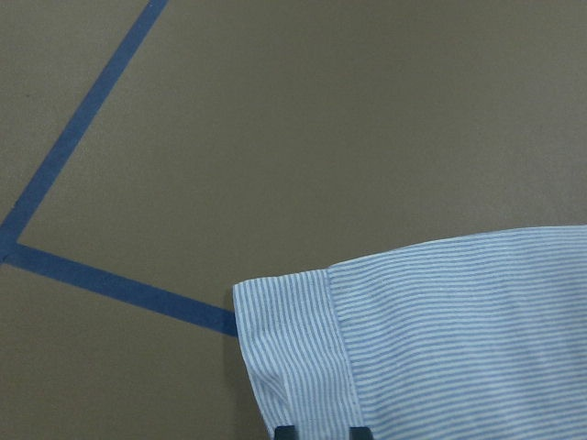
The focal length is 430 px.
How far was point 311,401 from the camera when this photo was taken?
0.544ft

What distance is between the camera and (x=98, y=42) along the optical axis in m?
0.24

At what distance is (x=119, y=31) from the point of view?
0.804ft

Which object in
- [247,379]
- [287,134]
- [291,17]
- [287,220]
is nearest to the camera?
[247,379]

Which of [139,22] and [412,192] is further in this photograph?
[139,22]

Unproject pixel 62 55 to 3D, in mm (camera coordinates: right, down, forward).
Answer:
(-126, -92, 233)

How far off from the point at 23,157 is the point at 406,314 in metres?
0.20

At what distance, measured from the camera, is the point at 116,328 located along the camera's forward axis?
0.18m

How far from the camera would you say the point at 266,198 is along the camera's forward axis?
0.21 m

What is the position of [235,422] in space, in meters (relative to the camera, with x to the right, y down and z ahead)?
(-0.023, 0.079, 0.169)

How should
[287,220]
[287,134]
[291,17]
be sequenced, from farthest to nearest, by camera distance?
[291,17] > [287,134] > [287,220]

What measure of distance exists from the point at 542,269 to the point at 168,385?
18.5 centimetres

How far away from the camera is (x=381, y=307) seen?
0.19 meters

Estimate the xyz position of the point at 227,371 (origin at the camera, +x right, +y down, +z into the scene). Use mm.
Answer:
(-28, 62, 177)

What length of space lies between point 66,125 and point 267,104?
0.10 metres

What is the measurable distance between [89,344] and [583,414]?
0.21m

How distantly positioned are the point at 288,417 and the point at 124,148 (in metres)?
0.15

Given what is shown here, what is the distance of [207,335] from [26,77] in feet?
0.55

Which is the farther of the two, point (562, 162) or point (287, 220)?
point (562, 162)

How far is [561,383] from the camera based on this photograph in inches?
7.44

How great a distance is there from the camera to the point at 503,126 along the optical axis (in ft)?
0.83

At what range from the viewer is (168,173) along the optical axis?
0.21 meters
